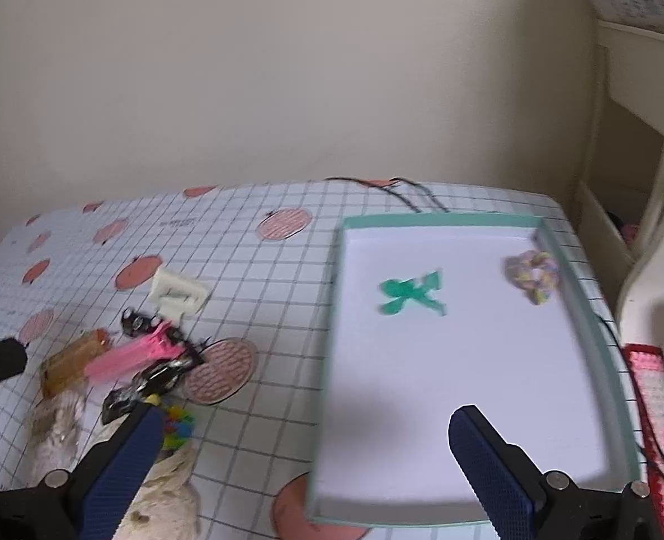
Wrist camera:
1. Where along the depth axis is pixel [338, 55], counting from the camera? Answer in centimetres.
43.6 cm
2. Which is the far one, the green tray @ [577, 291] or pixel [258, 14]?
pixel [258, 14]
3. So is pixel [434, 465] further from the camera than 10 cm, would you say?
yep
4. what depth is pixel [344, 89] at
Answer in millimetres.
472 mm
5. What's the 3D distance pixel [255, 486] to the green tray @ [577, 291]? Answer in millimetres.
318 mm
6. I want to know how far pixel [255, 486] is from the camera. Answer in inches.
7.8 in
